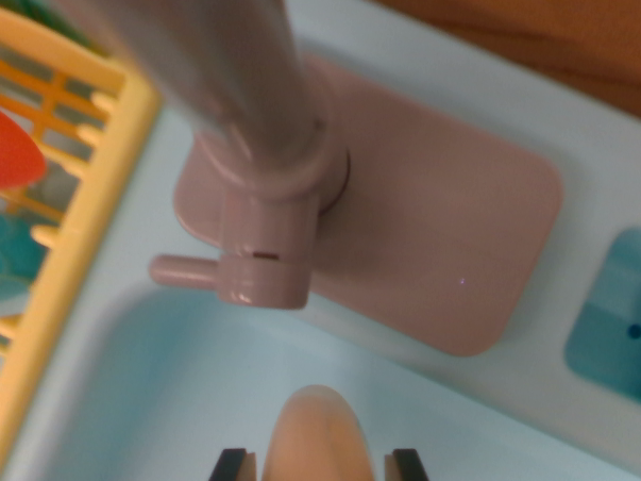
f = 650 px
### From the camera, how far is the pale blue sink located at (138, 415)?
21.9 cm

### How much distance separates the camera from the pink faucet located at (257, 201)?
11.4 cm

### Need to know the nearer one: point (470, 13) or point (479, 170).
point (479, 170)

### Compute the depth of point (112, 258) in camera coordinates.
16.7 cm

